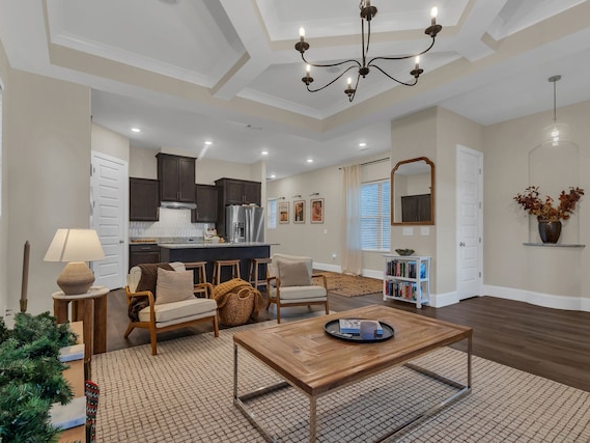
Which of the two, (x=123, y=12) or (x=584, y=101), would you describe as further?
(x=584, y=101)

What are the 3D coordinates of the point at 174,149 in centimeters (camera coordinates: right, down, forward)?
(-277, -165, 704)

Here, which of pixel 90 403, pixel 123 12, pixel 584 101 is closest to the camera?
pixel 90 403

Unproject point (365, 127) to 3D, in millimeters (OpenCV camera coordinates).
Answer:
(1216, -1631, 5308)

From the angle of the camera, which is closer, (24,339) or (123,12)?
(24,339)

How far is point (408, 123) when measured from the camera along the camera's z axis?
4.98 m

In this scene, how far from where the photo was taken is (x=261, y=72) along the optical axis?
3.56 m

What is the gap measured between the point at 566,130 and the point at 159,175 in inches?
296

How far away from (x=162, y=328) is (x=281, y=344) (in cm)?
157

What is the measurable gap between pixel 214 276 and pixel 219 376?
2.99 m

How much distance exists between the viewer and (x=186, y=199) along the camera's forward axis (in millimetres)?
7169

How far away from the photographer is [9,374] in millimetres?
993

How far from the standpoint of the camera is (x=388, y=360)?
1778 millimetres

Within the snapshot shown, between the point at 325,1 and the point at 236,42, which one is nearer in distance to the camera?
the point at 325,1

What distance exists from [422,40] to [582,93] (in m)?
2.91

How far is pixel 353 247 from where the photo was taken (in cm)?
779

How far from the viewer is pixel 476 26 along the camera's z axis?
9.22 ft

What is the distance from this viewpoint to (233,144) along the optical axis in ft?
21.9

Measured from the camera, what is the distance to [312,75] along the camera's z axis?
394cm

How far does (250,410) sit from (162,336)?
185 centimetres

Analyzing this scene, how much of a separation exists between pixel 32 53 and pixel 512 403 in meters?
5.09

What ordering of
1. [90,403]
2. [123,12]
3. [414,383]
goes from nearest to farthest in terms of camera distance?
[90,403] < [414,383] < [123,12]

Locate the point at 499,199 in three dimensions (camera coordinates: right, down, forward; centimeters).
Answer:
(351, -37, 529)
